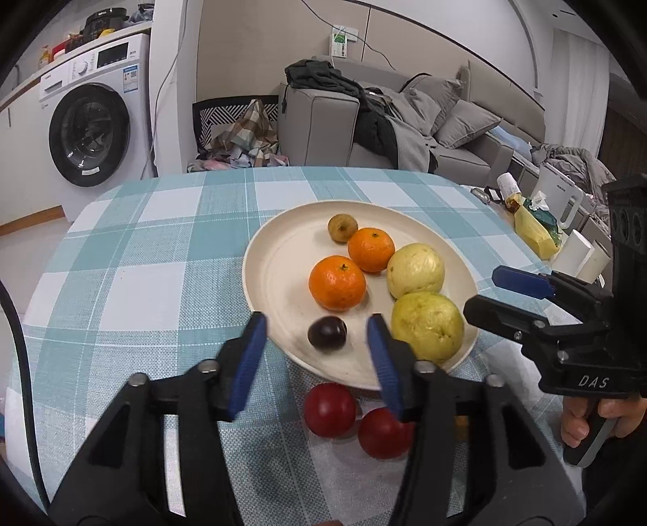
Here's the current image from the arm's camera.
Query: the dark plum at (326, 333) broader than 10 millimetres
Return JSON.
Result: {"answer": true}
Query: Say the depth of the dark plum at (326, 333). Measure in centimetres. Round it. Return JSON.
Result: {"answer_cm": 15}
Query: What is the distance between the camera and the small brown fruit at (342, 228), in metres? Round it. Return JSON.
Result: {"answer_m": 0.23}
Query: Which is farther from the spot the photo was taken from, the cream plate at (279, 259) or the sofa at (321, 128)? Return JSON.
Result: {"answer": "sofa"}
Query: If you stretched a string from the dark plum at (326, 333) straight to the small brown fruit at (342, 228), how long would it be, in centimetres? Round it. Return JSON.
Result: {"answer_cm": 11}
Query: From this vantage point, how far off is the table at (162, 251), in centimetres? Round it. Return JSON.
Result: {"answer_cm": 21}
